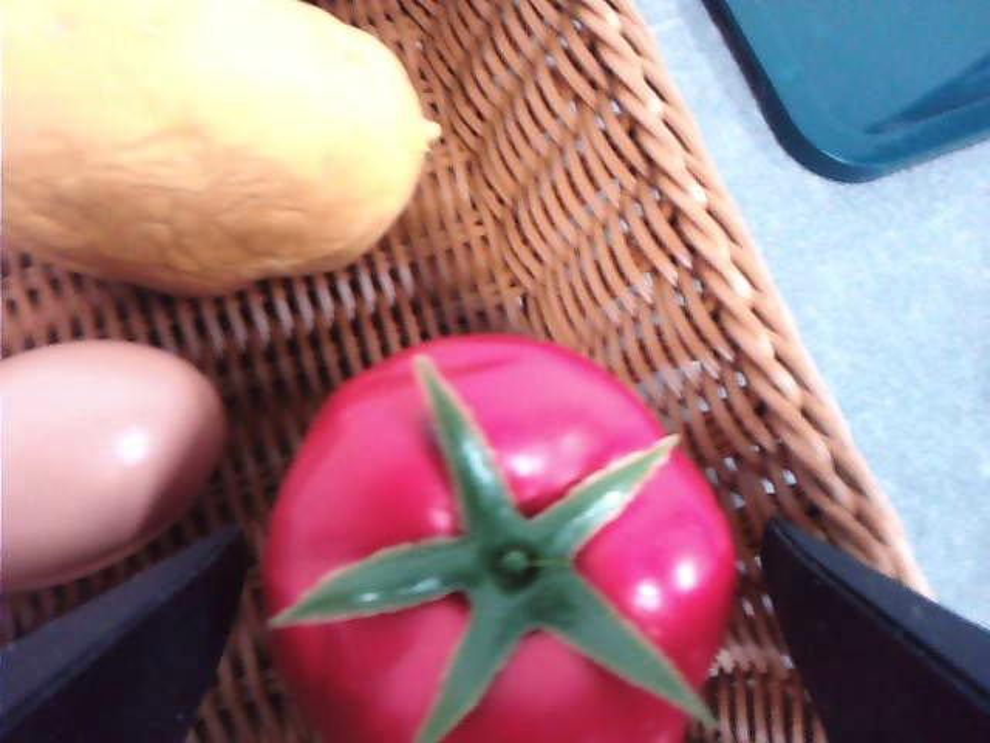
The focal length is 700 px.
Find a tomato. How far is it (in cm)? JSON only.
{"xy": [373, 496], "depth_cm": 10.3}
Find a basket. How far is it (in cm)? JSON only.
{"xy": [573, 217], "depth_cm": 16.6}
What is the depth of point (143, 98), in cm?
12.4
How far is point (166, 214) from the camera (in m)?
0.131
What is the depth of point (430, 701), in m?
0.095
